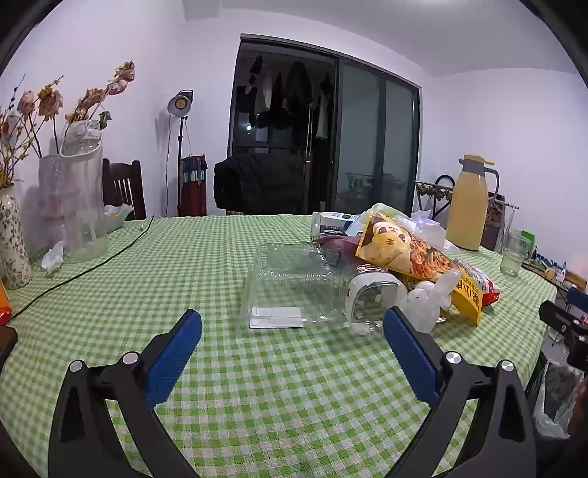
From where the picture was taken, the point at (436,359) is about 6 centimeters away.
The range from the camera to the point at (438,81) is 207 centimeters.
From the viewpoint, the point at (321,148) is farther than the point at (425,133) by approximately 87 centimeters.
